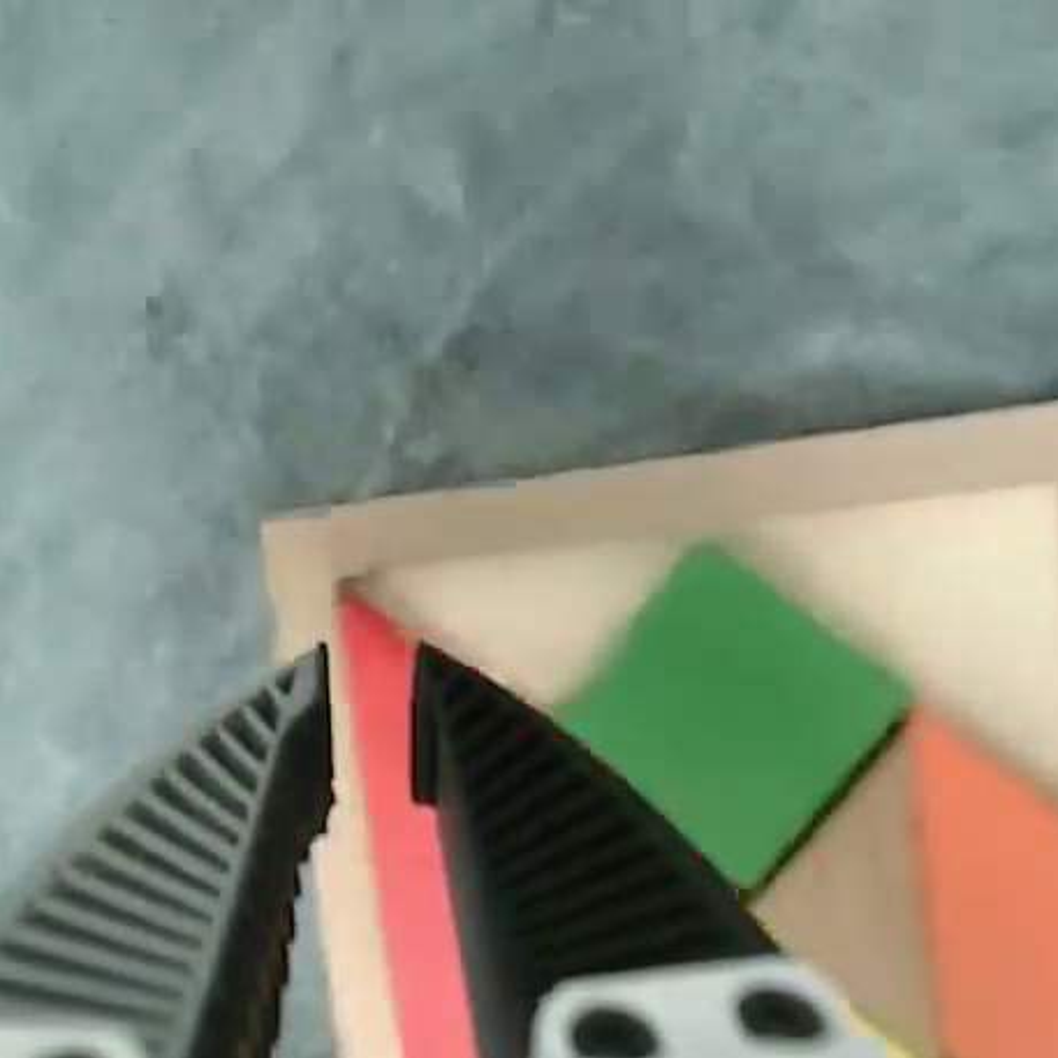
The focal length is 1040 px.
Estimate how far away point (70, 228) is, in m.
0.165
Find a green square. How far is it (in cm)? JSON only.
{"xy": [732, 707], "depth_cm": 14.9}
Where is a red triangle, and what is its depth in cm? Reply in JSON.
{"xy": [385, 880], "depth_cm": 15.7}
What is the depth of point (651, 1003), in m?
0.074
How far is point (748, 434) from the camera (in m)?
0.153
